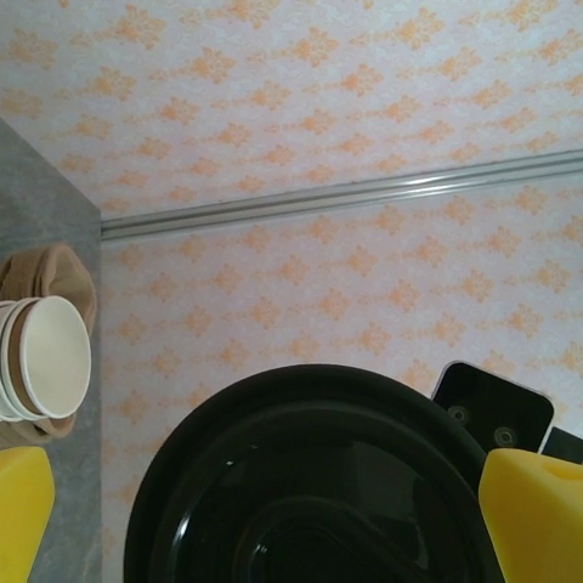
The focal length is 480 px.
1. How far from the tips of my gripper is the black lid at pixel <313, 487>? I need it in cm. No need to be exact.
1 cm.
